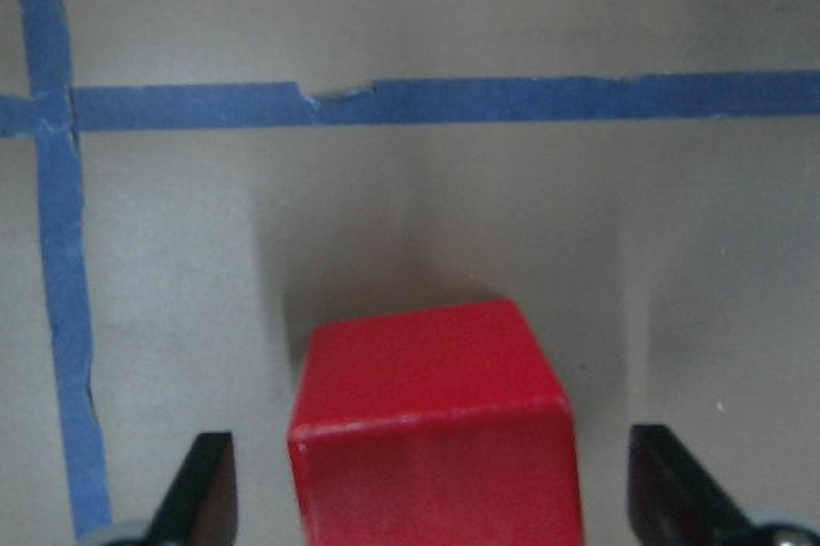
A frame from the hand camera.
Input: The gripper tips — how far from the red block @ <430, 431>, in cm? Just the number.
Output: 4.7
